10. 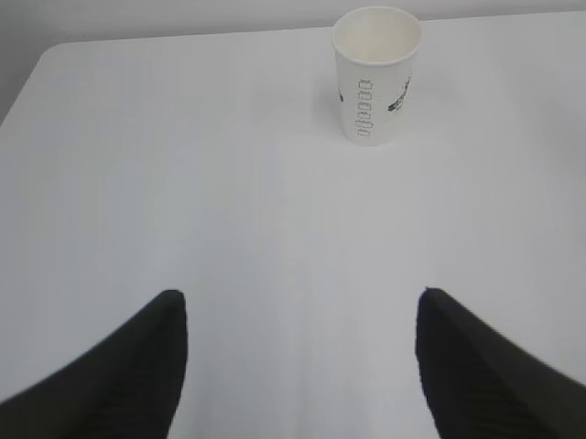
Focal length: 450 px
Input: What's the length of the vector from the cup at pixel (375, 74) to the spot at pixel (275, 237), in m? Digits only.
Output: 0.17
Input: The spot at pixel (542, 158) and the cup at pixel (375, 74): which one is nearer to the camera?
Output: cup at pixel (375, 74)
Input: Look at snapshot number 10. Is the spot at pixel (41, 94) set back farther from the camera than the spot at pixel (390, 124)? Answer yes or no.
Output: Yes.
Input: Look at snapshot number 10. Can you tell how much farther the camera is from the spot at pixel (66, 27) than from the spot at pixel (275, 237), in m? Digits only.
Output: 0.23
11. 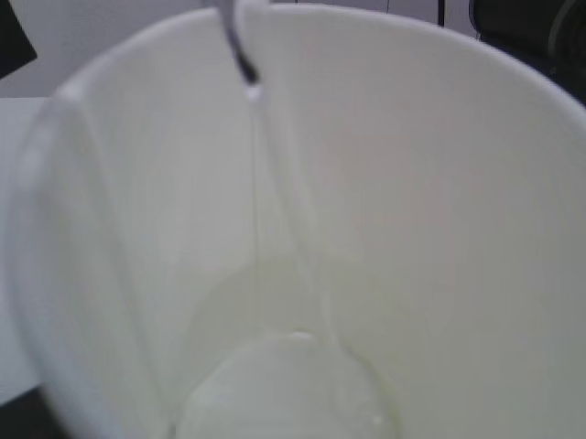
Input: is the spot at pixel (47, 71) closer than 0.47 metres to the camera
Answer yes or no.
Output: No.
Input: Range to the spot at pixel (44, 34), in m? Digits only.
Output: 0.60
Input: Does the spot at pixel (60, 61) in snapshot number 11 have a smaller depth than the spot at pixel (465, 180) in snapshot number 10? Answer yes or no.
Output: No.
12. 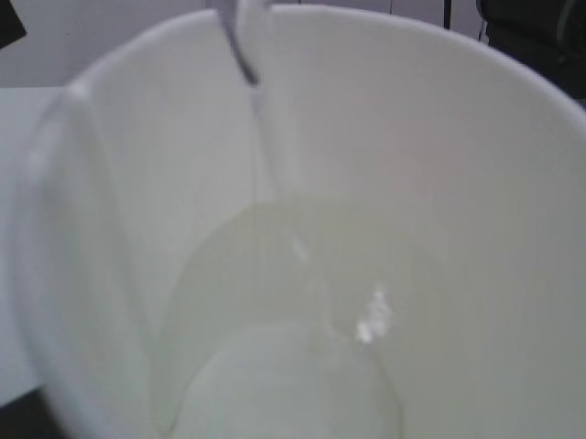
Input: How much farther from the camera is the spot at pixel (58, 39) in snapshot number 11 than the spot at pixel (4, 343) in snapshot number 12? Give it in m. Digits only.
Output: 0.33
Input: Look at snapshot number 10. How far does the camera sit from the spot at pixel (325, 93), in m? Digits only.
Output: 0.54
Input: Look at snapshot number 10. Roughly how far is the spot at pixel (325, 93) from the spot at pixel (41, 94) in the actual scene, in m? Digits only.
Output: 0.36
